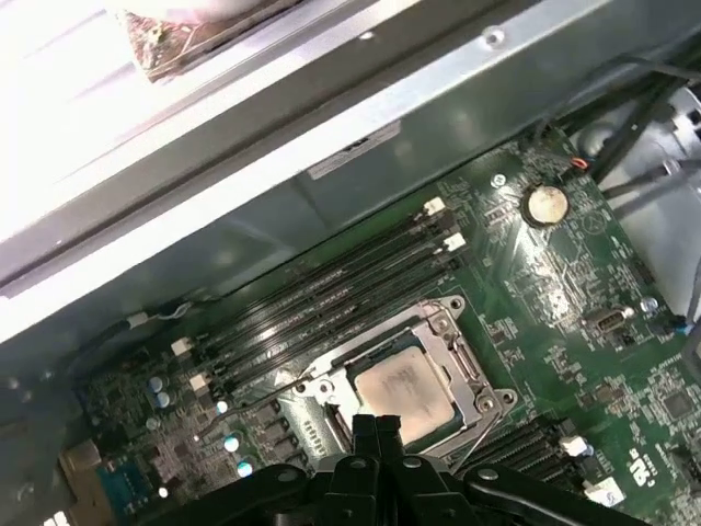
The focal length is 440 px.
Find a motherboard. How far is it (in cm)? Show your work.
Position in the image: (490, 311)
Edges: (165, 332), (678, 334)
Size in pixels = √((678 − 165)² + (334 − 332)²) = 513 px
Actual size ≈ 27.3 cm
Depth = focal length × actual size ÷ size in pixels = 440 × 27.3 ÷ 513 = 23.4 cm
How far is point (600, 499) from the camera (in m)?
0.221
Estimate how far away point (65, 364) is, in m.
0.190
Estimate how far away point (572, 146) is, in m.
0.230
